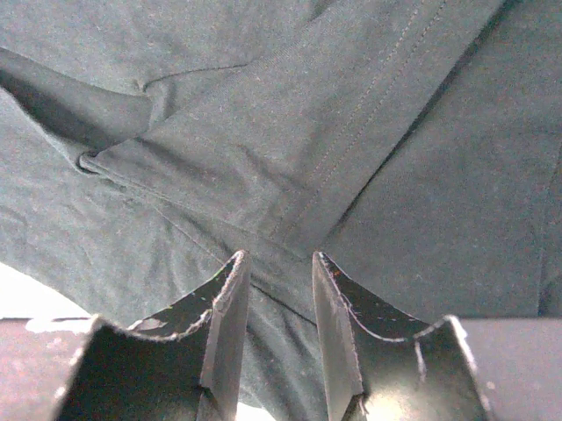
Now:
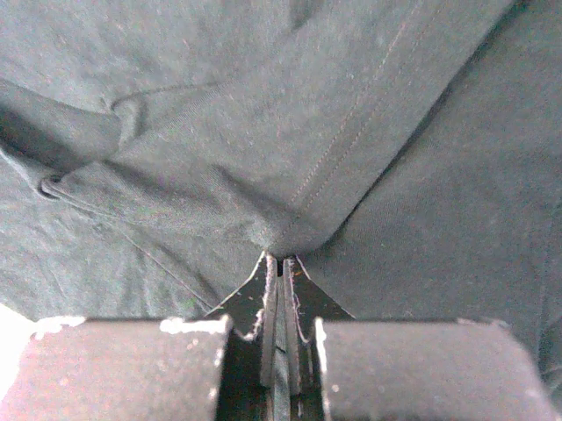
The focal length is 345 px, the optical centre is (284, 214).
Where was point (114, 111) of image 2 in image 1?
[145, 93]
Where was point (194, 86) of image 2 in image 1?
[222, 68]
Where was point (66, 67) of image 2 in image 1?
[101, 52]
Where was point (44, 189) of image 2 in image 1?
[81, 164]
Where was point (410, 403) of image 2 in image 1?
on the gripper
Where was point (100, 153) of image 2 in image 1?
[131, 133]
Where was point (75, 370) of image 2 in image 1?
on the gripper
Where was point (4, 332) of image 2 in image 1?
[35, 307]
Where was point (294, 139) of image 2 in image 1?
[313, 115]
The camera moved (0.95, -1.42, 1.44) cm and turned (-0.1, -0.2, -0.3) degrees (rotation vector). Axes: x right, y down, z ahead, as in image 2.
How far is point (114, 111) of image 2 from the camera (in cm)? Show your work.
In image 1: (145, 93)
Lens distortion: small
With the camera's turn undone = (145, 93) rotated by (0.1, 0.2, 0.3) degrees = (147, 92)
Parallax in x = 147 − 114 = 33 px
Pixels from centre = 147 − 284 = -137 px
Depth = (focal length × move right − pixels from centre × move ahead) ÷ parallax = (345 × 0.95 − (-137) × 1.44) ÷ 33 = (327.75 − (-197.28)) ÷ 33 = 525.03 ÷ 33 = 15.9 cm
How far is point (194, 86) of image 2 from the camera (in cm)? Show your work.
In image 1: (222, 68)
Lens distortion: small
With the camera's turn undone = (222, 68) rotated by (0.1, 0.2, 0.3) degrees = (224, 67)
Parallax in x = 224 − 194 = 30 px
Pixels from centre = 224 − 284 = -60 px
Depth = (focal length × move right − pixels from centre × move ahead) ÷ parallax = (345 × 0.95 − (-60) × 1.44) ÷ 30 = (327.75 − (-86.4)) ÷ 30 = 414.15 ÷ 30 = 13.8 cm
